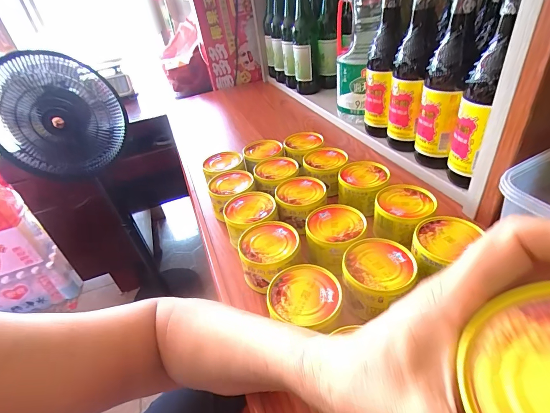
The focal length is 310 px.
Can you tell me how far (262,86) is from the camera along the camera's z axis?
3.981 ft

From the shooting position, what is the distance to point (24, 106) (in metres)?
0.833

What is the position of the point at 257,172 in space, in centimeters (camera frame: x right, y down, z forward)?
(-2.8, -5.4, 49.8)

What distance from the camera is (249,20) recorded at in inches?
53.56

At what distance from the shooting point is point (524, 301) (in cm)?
11.7

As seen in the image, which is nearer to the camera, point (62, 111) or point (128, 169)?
point (62, 111)

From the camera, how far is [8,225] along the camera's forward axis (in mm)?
1502

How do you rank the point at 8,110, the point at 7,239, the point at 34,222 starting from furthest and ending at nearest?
the point at 34,222, the point at 7,239, the point at 8,110

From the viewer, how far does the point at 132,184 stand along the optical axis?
132.5cm

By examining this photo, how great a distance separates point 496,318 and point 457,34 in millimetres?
414

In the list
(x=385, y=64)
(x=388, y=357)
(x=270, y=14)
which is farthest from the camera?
(x=270, y=14)

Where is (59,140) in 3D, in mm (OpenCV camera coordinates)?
(-605, -186, 880)

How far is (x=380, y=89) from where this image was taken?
550mm

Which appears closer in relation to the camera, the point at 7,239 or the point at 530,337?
the point at 530,337

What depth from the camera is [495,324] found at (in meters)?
0.117

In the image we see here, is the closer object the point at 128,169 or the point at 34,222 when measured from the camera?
the point at 128,169

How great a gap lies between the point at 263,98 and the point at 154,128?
0.449 metres

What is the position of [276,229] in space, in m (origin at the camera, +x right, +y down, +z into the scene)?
(0.002, 0.027, 0.377)

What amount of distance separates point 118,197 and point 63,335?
1.227m

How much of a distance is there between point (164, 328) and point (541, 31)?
1.441 feet

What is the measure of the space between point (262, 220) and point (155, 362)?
188 mm

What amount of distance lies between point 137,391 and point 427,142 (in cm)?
48.2

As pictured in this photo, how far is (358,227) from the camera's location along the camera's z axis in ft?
1.181
